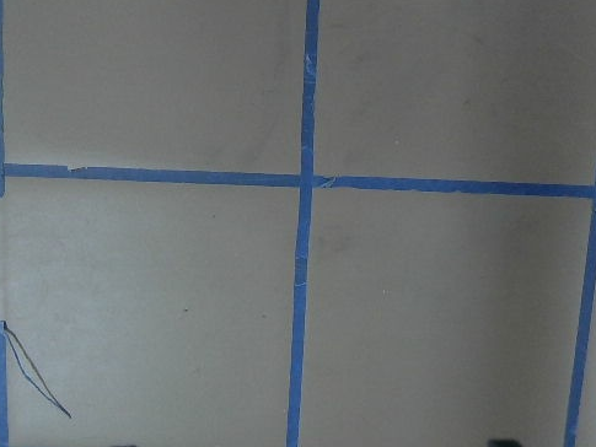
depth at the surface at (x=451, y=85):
463 mm
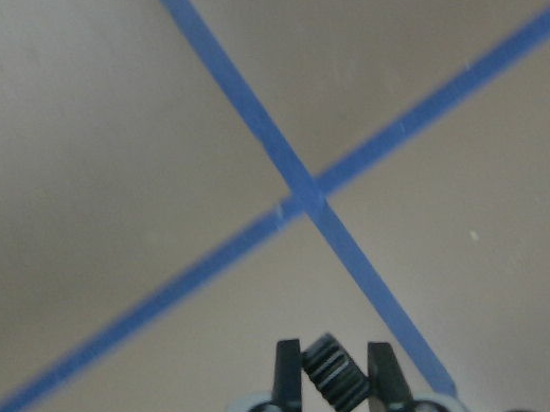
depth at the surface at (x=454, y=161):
202 mm
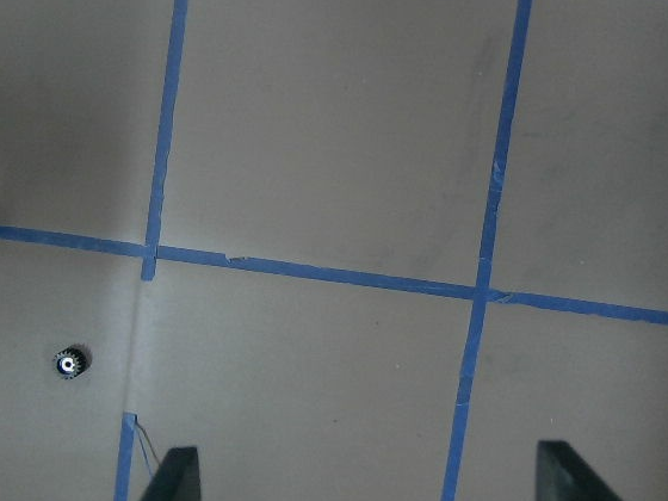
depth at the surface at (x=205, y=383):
413 mm
